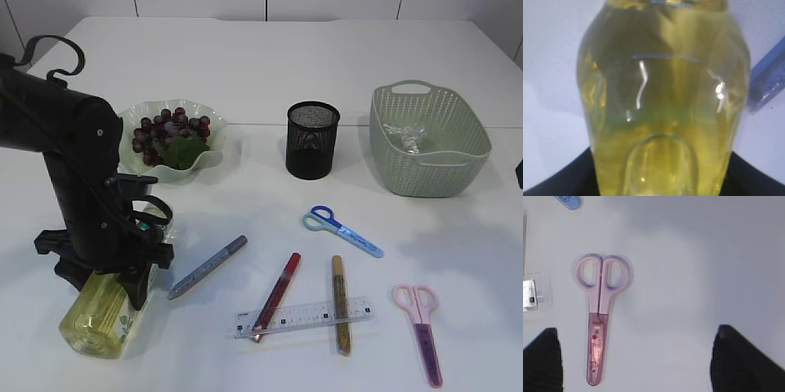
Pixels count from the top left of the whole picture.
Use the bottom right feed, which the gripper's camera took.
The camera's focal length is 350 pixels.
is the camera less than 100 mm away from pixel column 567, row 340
No.
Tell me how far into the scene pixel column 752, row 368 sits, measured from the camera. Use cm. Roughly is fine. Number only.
9
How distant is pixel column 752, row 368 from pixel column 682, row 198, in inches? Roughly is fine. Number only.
10
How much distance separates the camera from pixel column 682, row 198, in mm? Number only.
316
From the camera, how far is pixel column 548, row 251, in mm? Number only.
334
